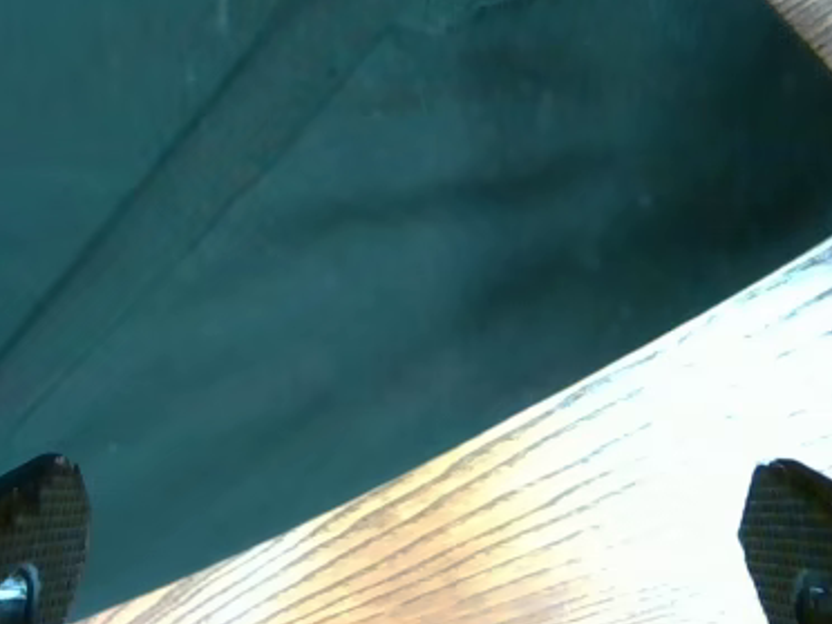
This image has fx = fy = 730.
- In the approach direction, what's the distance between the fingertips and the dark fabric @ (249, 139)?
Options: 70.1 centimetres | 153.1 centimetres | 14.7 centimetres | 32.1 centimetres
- 14.7 centimetres
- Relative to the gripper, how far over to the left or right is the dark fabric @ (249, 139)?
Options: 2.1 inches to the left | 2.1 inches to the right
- 2.1 inches to the left
